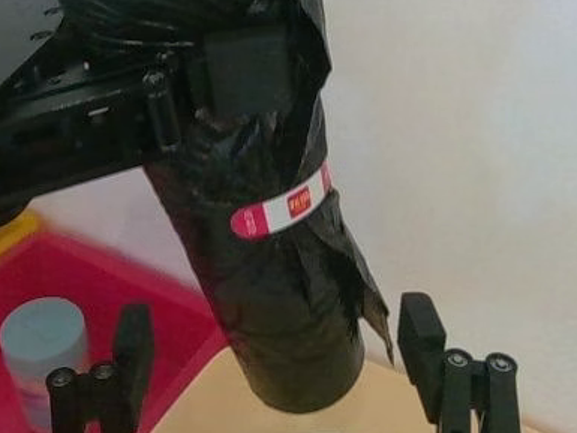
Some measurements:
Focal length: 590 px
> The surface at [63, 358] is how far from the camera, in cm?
34.0 centimetres.
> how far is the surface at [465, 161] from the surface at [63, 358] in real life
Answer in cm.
~24.8 centimetres
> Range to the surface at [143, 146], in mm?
The surface at [143, 146] sits about 117 millimetres away.
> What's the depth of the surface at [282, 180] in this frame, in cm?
About 14.0 centimetres from the camera.
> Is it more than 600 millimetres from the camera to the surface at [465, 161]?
No
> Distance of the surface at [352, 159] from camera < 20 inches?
Yes
